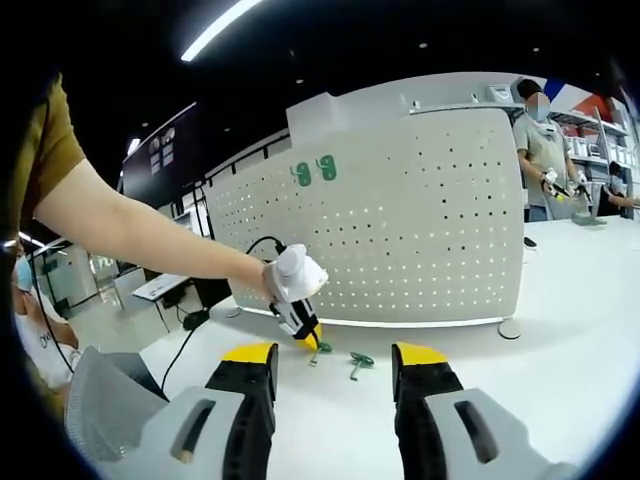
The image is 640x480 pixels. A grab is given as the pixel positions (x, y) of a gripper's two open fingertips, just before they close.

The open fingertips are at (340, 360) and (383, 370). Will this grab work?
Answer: No

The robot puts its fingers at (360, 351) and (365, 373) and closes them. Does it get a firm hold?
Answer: Yes

